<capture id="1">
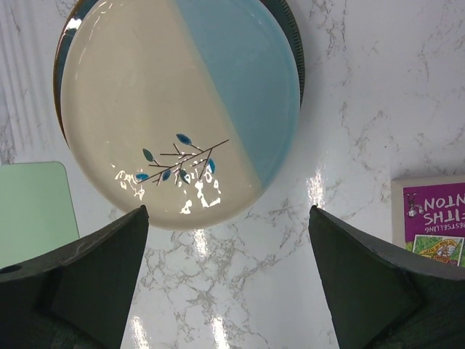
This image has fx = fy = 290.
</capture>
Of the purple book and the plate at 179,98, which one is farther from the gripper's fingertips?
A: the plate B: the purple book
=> B
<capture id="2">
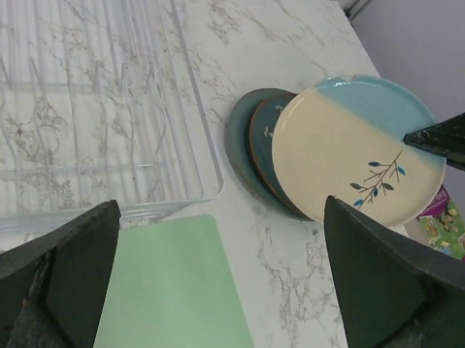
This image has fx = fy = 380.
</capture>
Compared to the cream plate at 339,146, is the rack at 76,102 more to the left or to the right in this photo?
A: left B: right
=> A
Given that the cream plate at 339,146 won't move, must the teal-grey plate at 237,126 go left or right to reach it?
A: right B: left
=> A
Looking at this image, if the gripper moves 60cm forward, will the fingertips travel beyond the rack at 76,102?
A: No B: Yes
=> B
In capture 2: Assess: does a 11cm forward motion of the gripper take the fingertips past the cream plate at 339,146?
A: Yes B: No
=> B
